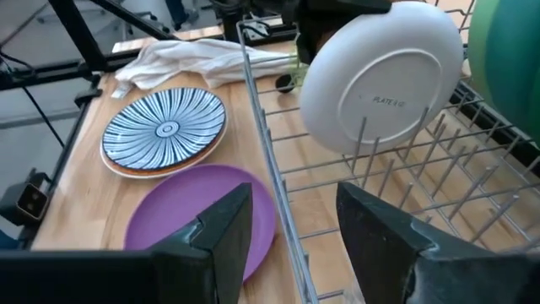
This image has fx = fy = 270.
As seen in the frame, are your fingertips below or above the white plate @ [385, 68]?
In the frame, the fingertips are below the white plate @ [385, 68].
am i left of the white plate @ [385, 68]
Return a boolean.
True
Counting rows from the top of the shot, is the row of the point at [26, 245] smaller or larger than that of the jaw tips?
The row number is larger for the point at [26, 245].
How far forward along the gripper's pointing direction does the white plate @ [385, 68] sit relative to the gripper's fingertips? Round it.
Estimated 18 cm.
